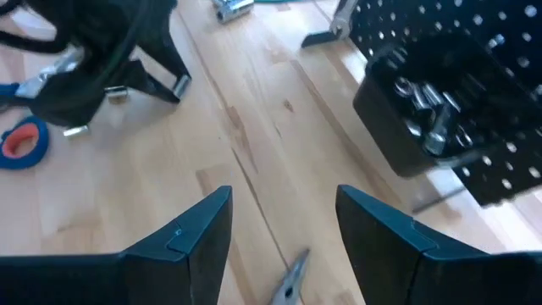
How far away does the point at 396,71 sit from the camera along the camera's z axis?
23.1cm

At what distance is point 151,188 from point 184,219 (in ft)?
0.675

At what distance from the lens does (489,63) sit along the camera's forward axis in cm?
22.3

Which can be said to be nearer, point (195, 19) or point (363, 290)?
point (363, 290)

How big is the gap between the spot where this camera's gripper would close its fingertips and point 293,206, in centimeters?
16.9

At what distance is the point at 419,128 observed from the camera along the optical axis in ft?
0.731

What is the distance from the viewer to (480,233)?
29.2 centimetres

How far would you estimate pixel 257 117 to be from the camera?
12.54 inches

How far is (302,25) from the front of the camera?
41.3cm

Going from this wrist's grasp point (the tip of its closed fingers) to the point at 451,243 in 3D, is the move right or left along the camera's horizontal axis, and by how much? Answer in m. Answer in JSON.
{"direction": "right", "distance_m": 0.031}

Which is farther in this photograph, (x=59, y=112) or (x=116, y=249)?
(x=116, y=249)

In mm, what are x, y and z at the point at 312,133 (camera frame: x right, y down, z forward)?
(48, -20, 320)

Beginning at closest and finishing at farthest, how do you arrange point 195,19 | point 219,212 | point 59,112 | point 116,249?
point 219,212, point 59,112, point 116,249, point 195,19

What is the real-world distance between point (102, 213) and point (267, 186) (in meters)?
0.150

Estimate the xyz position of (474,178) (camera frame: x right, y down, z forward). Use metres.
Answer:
(0.206, 0.028, 0.277)

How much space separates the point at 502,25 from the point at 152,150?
0.326 m

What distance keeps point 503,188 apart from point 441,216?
63 millimetres

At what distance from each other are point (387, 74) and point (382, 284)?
19.1cm

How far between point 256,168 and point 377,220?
21.7 centimetres

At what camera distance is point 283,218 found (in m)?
0.267

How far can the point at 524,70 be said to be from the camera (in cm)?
21.6

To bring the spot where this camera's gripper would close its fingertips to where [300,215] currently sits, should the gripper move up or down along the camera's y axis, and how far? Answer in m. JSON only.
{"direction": "down", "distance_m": 0.045}

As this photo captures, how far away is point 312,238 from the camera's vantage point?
0.261 m

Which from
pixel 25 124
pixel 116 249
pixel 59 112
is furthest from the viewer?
pixel 25 124

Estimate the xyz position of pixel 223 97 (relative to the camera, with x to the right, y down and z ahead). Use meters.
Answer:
(-0.054, -0.062, 0.325)

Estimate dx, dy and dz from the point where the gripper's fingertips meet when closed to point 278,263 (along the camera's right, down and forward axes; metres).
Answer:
(-0.003, 0.082, 0.137)

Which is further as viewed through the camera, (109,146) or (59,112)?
(109,146)
